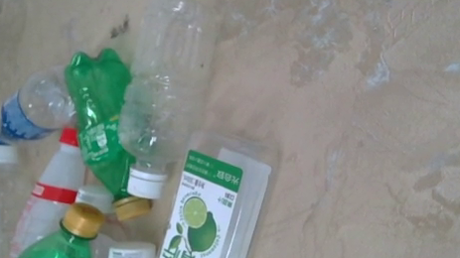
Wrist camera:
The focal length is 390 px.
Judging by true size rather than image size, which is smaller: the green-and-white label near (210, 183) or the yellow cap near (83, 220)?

the yellow cap

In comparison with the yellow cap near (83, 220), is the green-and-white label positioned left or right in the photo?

right

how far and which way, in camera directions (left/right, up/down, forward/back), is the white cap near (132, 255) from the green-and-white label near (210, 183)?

left: 7.0 cm, down: 6.5 cm, forward: 4.0 cm

